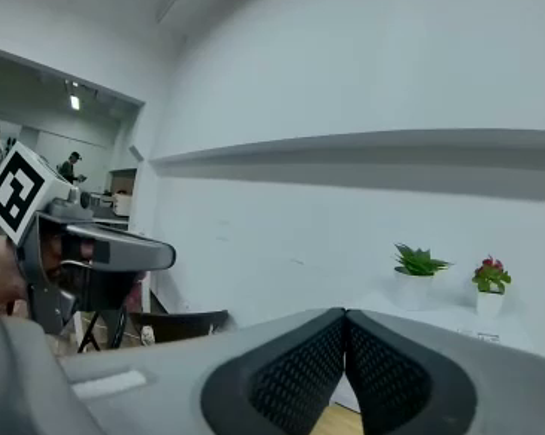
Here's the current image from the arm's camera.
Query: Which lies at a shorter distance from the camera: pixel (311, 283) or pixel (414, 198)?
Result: pixel (414, 198)
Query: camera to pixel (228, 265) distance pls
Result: 138.9 cm
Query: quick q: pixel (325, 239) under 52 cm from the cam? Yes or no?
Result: no
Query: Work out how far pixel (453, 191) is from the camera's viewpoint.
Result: 53.6 cm
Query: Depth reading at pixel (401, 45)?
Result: 53.1 cm
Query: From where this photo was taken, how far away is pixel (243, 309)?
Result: 126.6 cm
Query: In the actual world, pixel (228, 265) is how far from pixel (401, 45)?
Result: 137.5 cm
